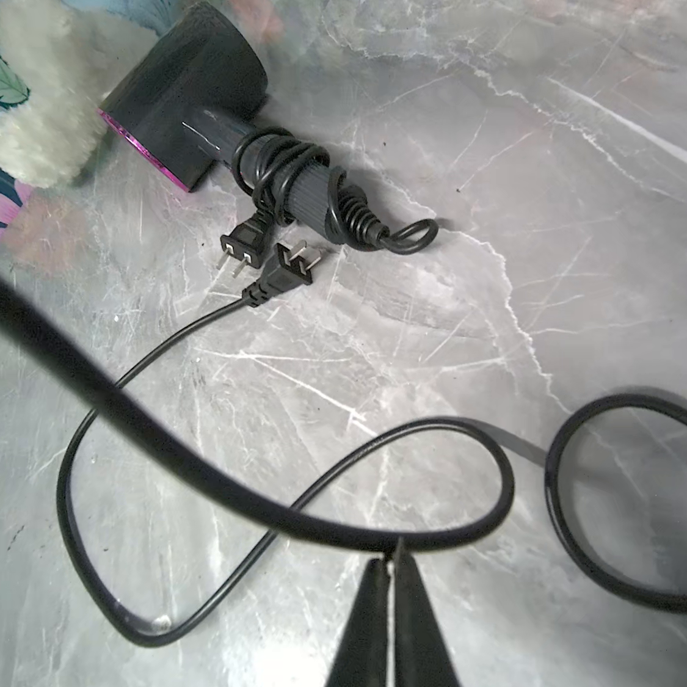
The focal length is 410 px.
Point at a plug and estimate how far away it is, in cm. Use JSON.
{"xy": [243, 246], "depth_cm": 26.4}
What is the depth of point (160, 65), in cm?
29.4
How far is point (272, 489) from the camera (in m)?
0.210
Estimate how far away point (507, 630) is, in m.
0.149
